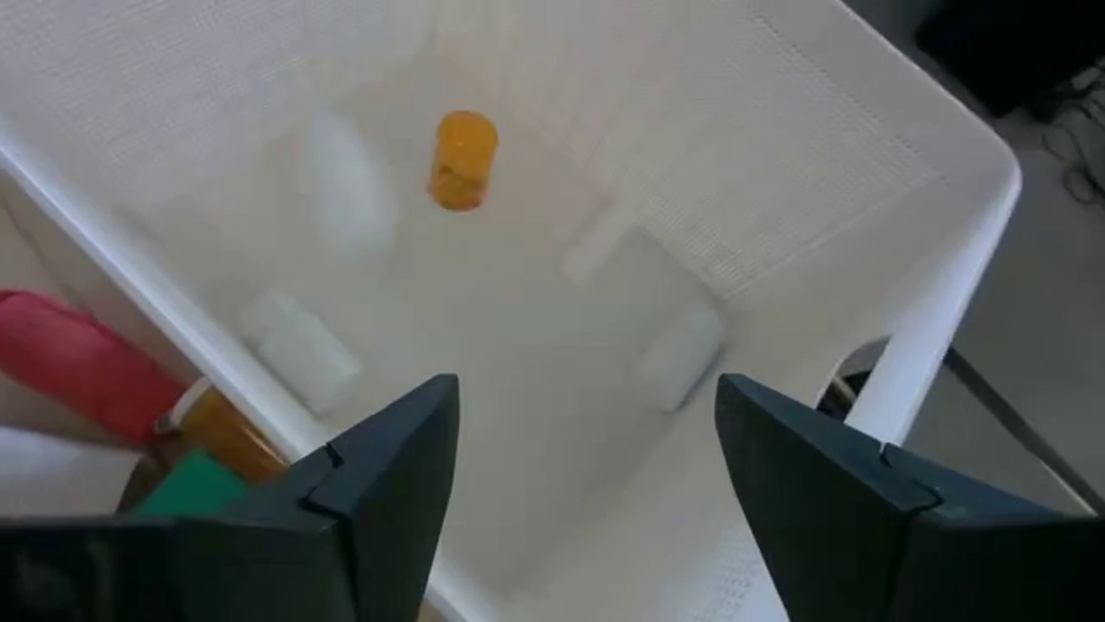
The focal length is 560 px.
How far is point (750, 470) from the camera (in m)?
0.093
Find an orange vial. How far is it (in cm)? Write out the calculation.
Pixel: (467, 132)
Endpoints: (455, 210), (472, 113)
Apparent size = sqrt((472 - 455)**2 + (210 - 113)**2) = 98 px
True size ~ 6.7 cm
Distance = focal length * true size / apparent size = 560 * 6.7 / 98 = 38.3 cm
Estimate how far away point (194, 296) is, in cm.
33.0
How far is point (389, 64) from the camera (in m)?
0.406
